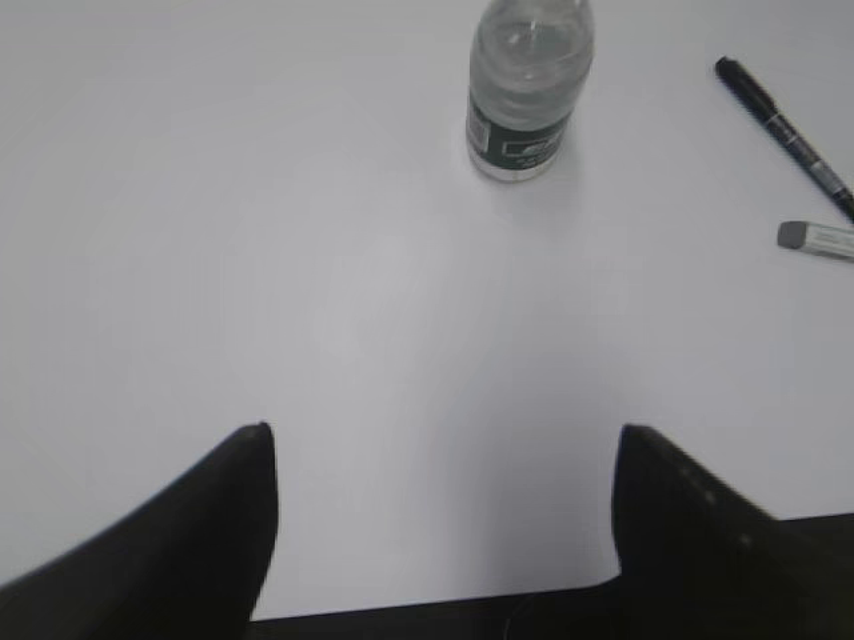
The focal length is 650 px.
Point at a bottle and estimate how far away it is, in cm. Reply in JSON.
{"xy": [531, 50], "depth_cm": 28.9}
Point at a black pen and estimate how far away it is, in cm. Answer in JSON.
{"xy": [734, 74], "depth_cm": 41.2}
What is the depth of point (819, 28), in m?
0.423
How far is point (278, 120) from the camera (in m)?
0.427
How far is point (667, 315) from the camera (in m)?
0.395
